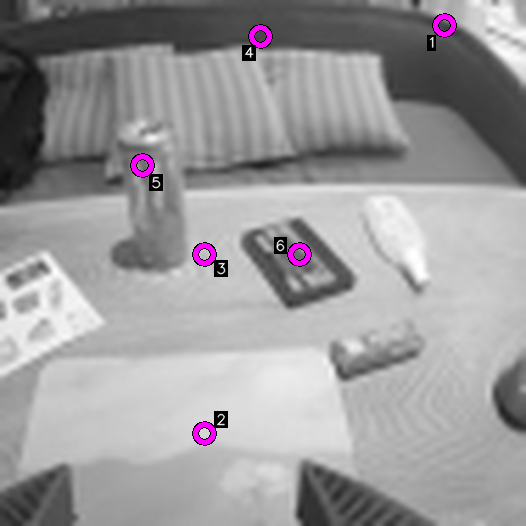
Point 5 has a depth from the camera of 0.446 m.
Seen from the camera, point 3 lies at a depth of 0.548 m.
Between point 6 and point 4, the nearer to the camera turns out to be point 6.
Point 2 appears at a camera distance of 0.368 m.
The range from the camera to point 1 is 1.394 m.
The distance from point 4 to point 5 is 1.145 m.
